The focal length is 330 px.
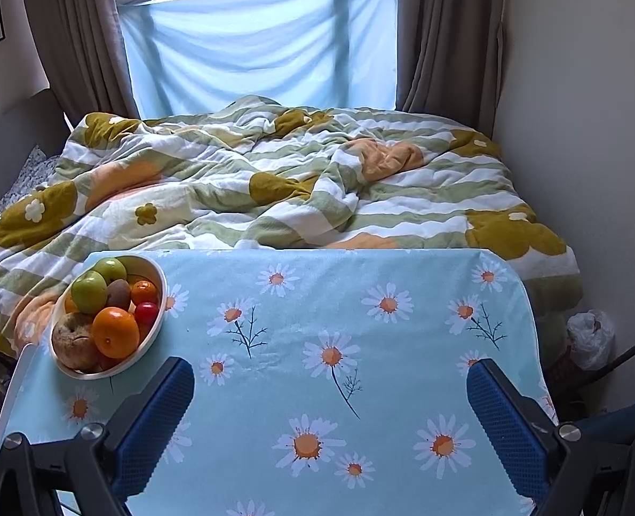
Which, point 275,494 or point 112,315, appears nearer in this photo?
point 275,494

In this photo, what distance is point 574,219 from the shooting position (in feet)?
2.371

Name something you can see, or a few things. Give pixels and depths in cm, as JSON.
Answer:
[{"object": "white plastic bag", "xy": [591, 338], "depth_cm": 57.7}, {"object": "white bowl", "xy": [155, 332], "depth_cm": 34.0}, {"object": "table", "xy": [380, 359], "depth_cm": 34.3}]

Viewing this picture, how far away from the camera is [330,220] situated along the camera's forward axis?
731 mm

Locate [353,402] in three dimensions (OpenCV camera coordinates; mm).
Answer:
(36, 147, 311)

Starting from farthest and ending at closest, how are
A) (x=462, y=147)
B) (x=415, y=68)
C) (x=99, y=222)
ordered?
(x=415, y=68), (x=462, y=147), (x=99, y=222)

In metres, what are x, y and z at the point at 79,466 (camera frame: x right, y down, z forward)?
(-0.057, 0.048, 0.050)

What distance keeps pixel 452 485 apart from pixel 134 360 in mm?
359

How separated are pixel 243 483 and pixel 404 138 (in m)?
1.108

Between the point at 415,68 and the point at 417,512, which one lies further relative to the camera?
the point at 415,68

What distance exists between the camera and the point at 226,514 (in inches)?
9.03

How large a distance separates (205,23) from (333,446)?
1.650 meters

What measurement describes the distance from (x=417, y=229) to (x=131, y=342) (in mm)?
598

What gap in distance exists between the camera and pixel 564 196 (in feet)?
2.531

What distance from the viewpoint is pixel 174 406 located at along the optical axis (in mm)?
96

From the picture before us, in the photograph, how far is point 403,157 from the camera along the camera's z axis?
930 mm

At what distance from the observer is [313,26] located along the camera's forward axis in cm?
121.0

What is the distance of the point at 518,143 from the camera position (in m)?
1.011
